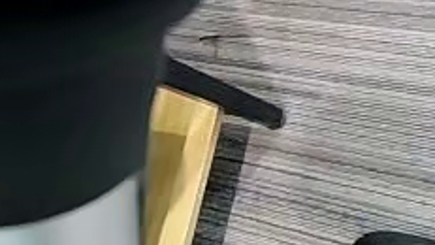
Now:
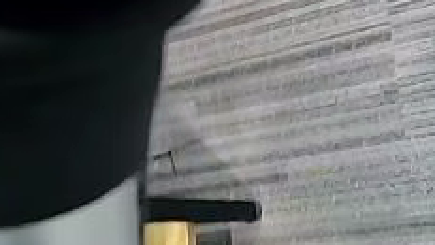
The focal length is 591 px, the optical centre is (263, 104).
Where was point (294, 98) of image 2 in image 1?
[352, 29]
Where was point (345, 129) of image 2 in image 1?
[391, 72]
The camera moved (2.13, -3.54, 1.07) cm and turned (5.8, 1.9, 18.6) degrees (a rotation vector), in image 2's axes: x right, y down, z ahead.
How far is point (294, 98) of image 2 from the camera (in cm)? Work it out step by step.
Match in image 1: (352, 29)
Lens distortion: small
Corrected for the turn = (352, 29) rotated by (-5.8, -1.9, -18.6) degrees = (313, 67)
Parallax in y = 67 - 98 = -31 px
Pixels from centre = 67 - 104 = -37 px
Depth = (focal length * move down - pixels from centre * move ahead) / parallax = (591 * (-3.54) - (-37) * 1.07) / (-31) = (-2092.14 - (-39.59)) / (-31) = -2052.55 / (-31) = 66.2 cm
